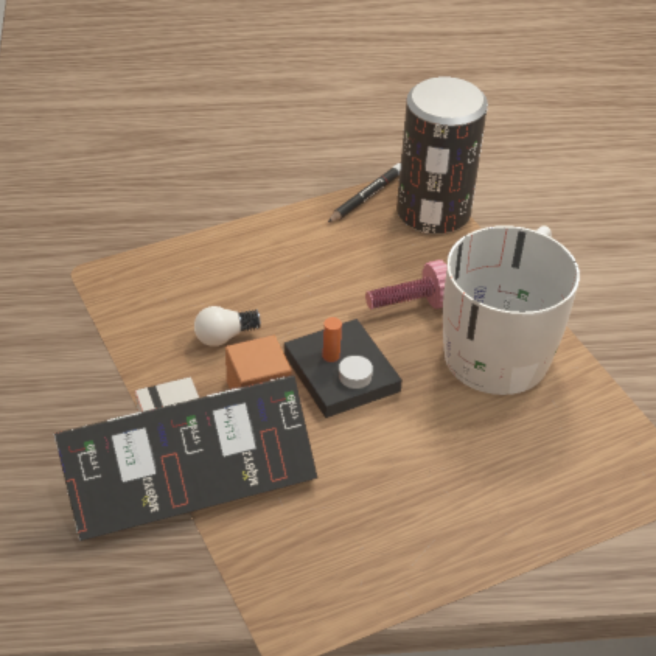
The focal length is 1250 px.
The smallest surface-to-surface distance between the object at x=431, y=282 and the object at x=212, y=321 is 3.5 in.
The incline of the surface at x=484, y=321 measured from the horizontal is 89°.
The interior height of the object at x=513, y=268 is 3.6 in.
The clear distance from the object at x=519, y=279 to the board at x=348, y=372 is 1.7 in.
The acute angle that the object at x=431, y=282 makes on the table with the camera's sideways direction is 20°.
